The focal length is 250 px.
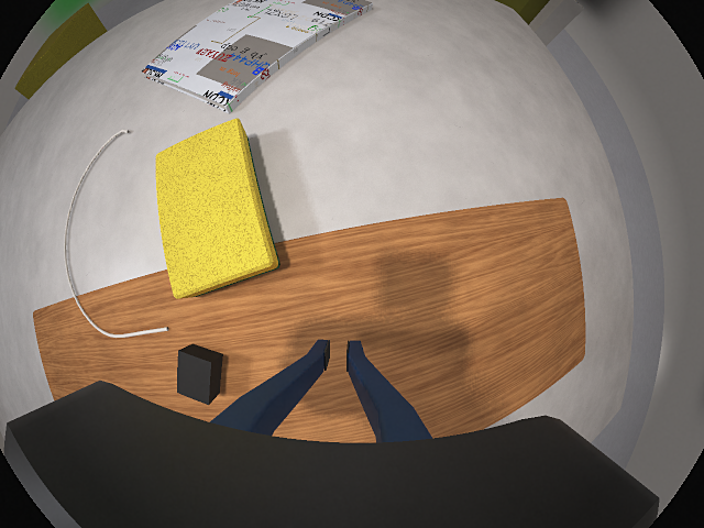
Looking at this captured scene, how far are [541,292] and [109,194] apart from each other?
1.406 ft

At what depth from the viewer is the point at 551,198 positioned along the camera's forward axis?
0.674ft

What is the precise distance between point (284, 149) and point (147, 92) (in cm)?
20.0

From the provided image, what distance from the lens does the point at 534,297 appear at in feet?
0.617

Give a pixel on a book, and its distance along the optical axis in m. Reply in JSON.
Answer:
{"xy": [246, 46], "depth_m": 0.163}

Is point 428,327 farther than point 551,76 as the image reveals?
No

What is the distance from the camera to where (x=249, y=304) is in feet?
0.518

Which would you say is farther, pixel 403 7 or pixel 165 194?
pixel 403 7

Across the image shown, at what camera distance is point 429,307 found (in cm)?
17.4

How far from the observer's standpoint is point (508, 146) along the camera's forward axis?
0.663ft

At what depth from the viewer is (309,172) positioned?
0.568 feet

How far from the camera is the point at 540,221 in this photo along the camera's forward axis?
19.6 cm

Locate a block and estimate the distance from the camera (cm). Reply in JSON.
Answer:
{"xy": [199, 373], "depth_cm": 12.9}

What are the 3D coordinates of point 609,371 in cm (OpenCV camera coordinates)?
(41.2, 17.1, 21.1)

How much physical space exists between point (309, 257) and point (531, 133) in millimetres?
290

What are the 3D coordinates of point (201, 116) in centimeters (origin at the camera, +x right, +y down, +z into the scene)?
(-13.4, -13.2, 16.5)

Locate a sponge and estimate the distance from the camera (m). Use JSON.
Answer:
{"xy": [212, 212], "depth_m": 0.132}

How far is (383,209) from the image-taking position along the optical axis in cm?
17.8

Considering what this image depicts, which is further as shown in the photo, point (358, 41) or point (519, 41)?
point (519, 41)

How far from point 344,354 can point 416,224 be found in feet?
0.350
